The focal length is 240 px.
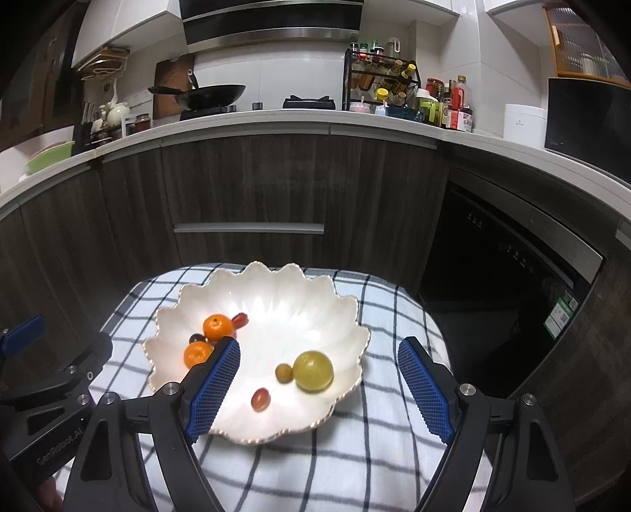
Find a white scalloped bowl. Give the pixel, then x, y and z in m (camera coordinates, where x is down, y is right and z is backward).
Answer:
[276, 299], at (0.045, -0.068, -0.385)

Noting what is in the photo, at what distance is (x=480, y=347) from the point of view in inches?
20.41

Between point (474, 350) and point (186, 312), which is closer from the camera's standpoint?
point (186, 312)

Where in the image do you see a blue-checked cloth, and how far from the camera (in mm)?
(378, 453), 204 mm

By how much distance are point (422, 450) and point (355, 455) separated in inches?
2.98

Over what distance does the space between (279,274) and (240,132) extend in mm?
538

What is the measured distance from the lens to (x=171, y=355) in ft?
0.870

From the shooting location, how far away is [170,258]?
2.931ft

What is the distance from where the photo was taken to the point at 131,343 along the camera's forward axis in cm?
29.8

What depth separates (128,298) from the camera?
14.68 inches

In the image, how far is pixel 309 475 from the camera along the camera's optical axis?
18.5cm

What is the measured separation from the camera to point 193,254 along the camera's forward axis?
2.900ft

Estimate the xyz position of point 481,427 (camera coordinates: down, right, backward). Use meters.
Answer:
(0.048, 0.050, -0.050)

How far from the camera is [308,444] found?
219mm

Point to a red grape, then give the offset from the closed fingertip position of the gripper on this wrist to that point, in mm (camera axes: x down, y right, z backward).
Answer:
[260,399], offset (109, -68, -115)

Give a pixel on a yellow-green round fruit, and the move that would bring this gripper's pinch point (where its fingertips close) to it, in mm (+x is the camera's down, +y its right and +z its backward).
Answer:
(314, 370), offset (74, -6, -125)

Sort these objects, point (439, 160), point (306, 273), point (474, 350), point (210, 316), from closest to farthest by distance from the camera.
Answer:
point (210, 316), point (306, 273), point (474, 350), point (439, 160)

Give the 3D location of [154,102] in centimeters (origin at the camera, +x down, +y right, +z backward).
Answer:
(-98.3, -95.4, -90.1)

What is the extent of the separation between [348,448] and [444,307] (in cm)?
65.6

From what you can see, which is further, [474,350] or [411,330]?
[474,350]

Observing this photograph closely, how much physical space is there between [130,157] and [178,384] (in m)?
0.992

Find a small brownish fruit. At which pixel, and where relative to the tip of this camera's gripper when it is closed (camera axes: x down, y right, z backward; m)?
(284,372), offset (0.086, -0.043, -0.146)
